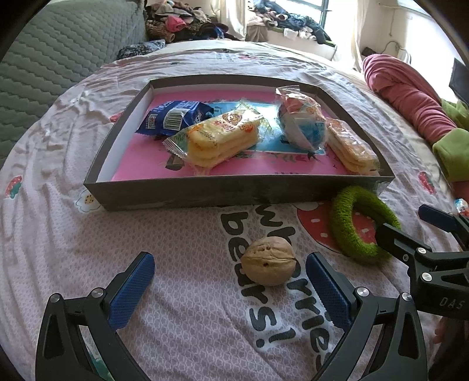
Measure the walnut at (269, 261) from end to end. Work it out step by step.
Real size ≈ 3.4 cm
Edge pixels: (251, 280), (289, 242)
Size in the image = sqrt((289 - 251)^2 + (280 - 242)^2) = 54 px
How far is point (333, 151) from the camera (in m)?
0.190
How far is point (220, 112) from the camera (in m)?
0.219
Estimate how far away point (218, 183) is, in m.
0.123
